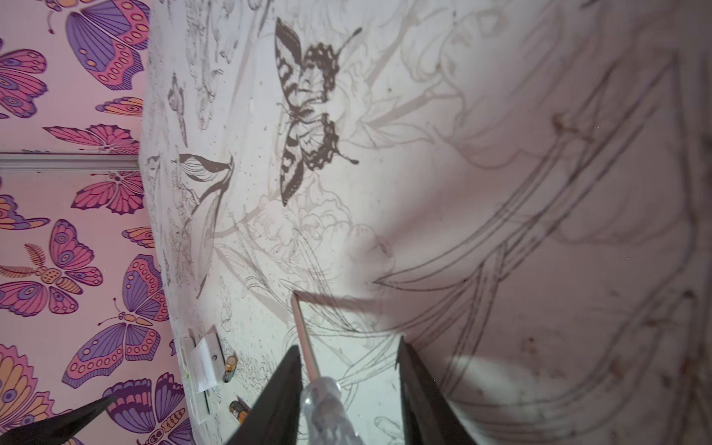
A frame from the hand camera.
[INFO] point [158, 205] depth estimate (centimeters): 53
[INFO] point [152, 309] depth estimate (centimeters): 69
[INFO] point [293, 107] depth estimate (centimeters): 13
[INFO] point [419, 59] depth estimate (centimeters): 8
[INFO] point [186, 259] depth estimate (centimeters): 39
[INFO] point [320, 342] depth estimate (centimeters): 14
